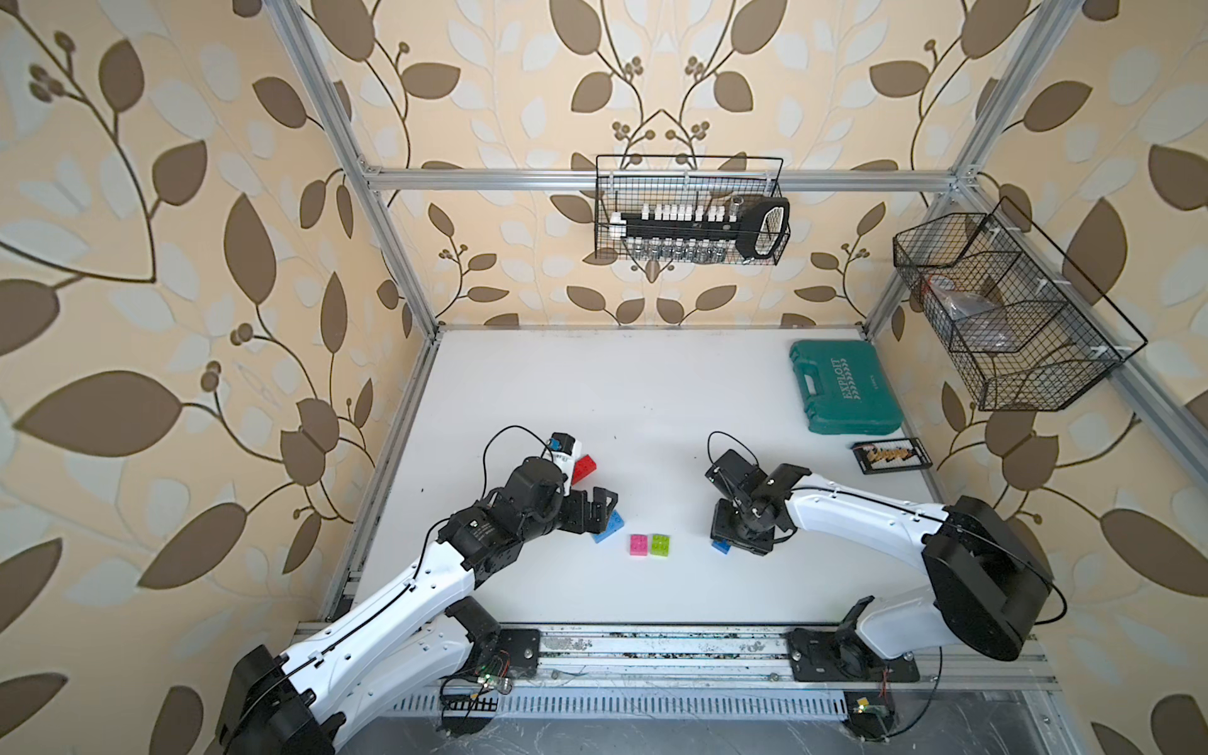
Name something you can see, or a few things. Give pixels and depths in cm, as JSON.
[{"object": "aluminium frame post", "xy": [1048, 27], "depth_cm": 72.3}, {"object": "green plastic tool case", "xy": [845, 385], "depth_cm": 104.4}, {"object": "horizontal aluminium frame bar", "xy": [365, 181], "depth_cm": 93.4}, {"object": "black socket set holder", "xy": [754, 227], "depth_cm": 84.4}, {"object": "plastic bag in basket", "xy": [979, 323], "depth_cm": 71.3}]
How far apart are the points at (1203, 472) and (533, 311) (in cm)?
116.6
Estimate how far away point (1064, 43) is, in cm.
73.3
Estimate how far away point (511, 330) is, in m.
1.229
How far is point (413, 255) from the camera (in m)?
1.098
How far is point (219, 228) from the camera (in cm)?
63.8
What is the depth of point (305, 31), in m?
0.761
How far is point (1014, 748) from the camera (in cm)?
68.4
